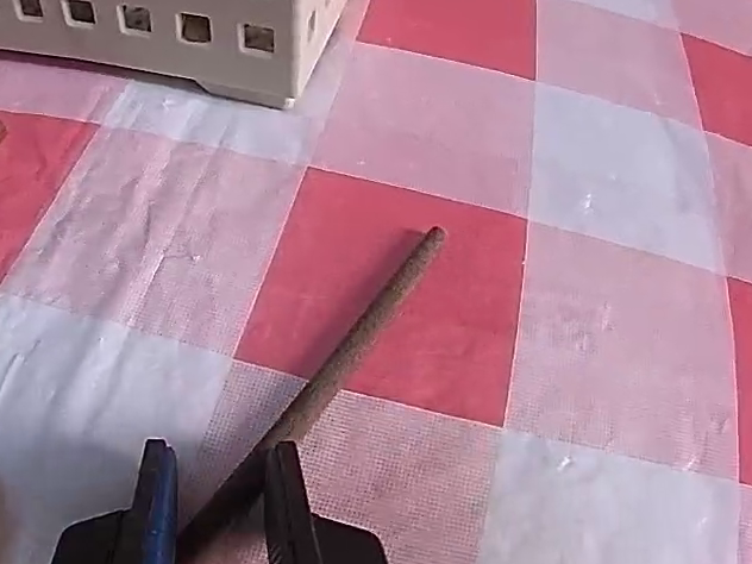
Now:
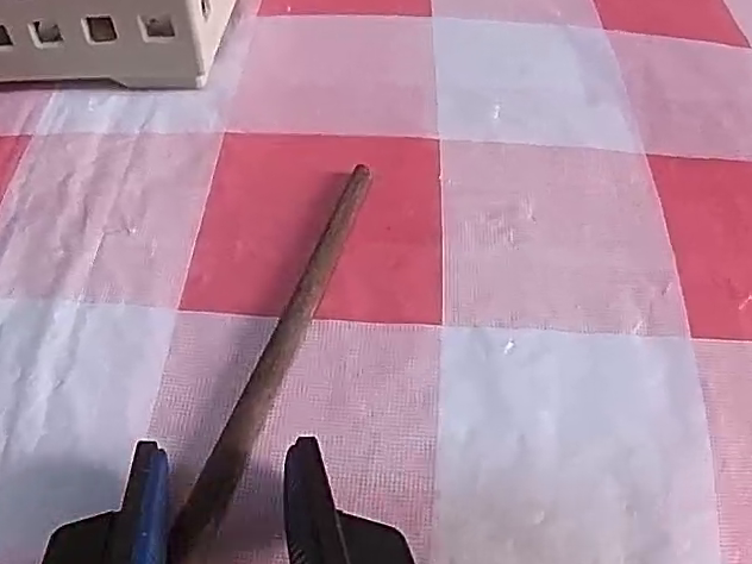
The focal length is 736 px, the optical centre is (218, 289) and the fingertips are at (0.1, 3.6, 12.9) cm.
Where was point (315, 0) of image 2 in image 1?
[417, 36]
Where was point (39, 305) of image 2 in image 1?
[85, 322]
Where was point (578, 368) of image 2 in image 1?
[628, 496]
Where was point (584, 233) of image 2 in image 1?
[655, 352]
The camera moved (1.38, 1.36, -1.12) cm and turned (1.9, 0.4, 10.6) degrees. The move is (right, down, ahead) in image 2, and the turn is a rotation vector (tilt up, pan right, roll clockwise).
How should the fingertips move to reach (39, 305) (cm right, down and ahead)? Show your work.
Match in image 1: (85, 322)
Lens distortion: small
Without the rotation = (85, 322) rotated by (-1.9, -0.4, -10.6) degrees = (90, 371)
Shift in y = 371 - 305 = 66 px
Pixels from centre = 371 - 289 = 82 px
Depth = (focal length * move down - pixels from centre * move ahead) / shift = (736 * 1.36 - 82 * (-1.12)) / 66 = (1000.96 - (-91.84)) / 66 = 1092.8 / 66 = 16.6 cm
Right of the camera = (x - centre x) * depth / focal length = (39 - 218) * 16.6 / 736 = -4.0 cm
Down from the camera = (y - centre y) * depth / focal length = (305 - 289) * 16.6 / 736 = 0.4 cm
From the fingertips = (right, down, depth) - fingertips = (-4.0, 0.4, 16.6) - (0.1, 3.6, 12.9) = (-4.1, -3.2, 3.7) cm
If I closed now, would that point be between the fingertips? no
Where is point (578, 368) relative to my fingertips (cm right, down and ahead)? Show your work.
Match in image 1: (628, 496)
Lens distortion: too large to triangulate
Estimated depth ≈ 13.6 cm
Right of the camera ≈ 7.3 cm
Down from the camera ≈ 1.6 cm
From the fingertips = (right, down, depth) - fingertips = (7.3, 1.6, 13.6) - (0.1, 3.6, 12.9) = (7.2, -2.0, 0.7) cm
If I closed now, would that point be between the fingertips? no
